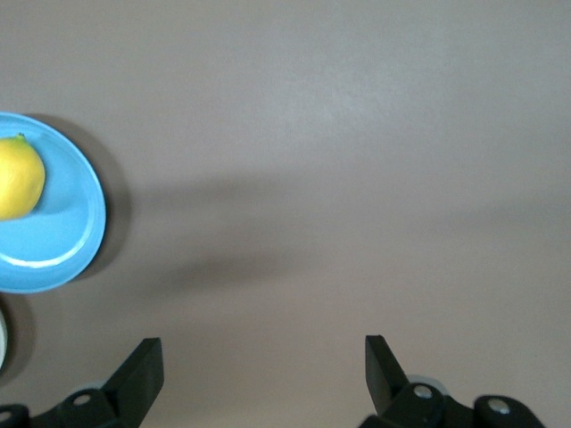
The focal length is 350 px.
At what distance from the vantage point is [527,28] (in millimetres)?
375

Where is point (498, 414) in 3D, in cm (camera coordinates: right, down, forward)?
(5.7, 5.4, 9.2)

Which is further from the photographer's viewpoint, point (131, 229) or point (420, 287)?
point (420, 287)

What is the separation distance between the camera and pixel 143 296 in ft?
1.39

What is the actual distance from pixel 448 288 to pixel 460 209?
103 mm

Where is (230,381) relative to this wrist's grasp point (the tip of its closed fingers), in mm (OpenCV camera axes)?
(-64, 158, 288)

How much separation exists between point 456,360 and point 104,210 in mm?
478

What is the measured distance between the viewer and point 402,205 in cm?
41.1

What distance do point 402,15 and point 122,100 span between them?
1.041 feet

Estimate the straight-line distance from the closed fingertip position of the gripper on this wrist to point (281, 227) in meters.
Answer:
0.25

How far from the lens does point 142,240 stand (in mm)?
409

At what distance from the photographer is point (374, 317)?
0.44 m

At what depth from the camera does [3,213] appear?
341mm

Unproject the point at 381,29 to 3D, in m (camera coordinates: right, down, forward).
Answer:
(0.101, -0.201, 0.370)

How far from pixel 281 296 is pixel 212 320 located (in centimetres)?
9.2

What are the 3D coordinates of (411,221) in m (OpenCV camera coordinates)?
(0.150, 0.007, 0.415)

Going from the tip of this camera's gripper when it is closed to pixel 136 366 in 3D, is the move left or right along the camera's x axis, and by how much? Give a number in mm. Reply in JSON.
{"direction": "left", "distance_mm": 44}

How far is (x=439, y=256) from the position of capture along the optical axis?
42.6 centimetres

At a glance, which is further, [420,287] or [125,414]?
[420,287]

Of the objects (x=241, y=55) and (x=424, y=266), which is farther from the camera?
(x=424, y=266)

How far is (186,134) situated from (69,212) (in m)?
0.16

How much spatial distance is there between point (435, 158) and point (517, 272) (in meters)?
0.19

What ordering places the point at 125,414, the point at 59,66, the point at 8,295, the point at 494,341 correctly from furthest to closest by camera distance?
the point at 494,341, the point at 8,295, the point at 59,66, the point at 125,414

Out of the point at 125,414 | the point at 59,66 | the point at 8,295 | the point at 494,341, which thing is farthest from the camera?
the point at 494,341

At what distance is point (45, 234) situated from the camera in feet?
1.30

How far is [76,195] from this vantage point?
1.274 ft

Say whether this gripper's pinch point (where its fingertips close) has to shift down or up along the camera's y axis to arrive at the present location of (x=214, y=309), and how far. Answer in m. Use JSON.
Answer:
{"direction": "down", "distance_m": 0.058}
